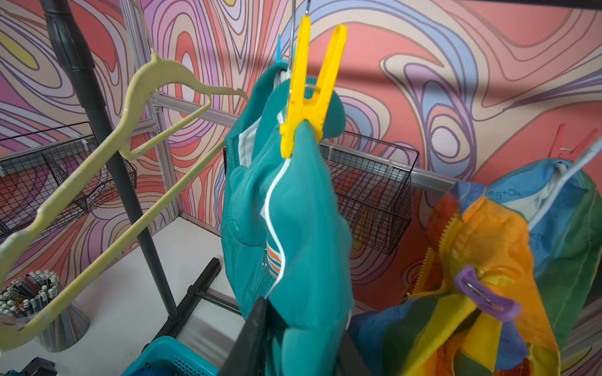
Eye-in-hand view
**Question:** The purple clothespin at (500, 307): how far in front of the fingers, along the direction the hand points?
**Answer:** Approx. 0.014 meters

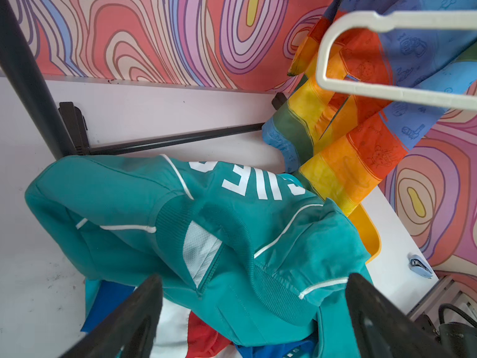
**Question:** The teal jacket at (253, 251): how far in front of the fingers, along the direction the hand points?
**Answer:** Approx. 0.106 meters

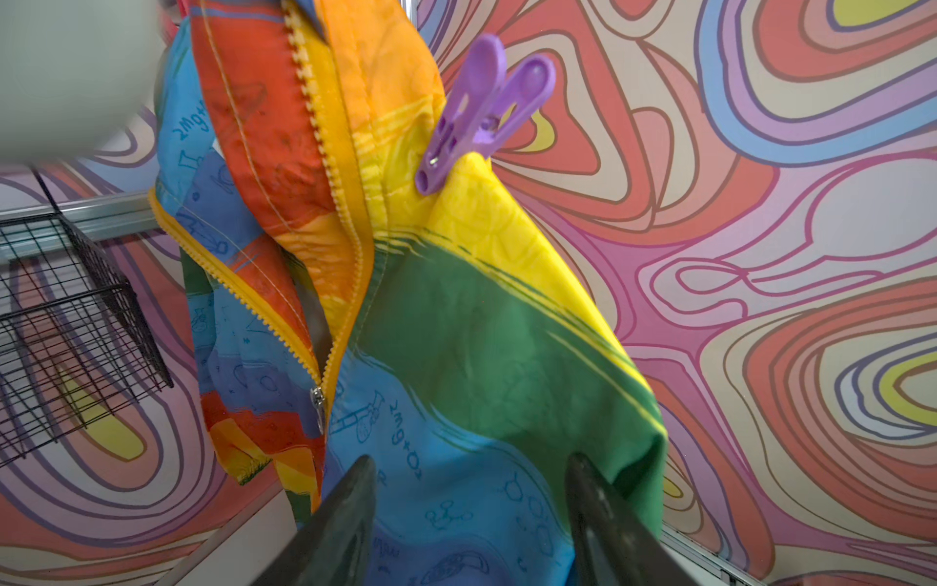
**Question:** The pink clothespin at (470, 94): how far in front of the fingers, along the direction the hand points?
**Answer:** Approx. 0.038 meters

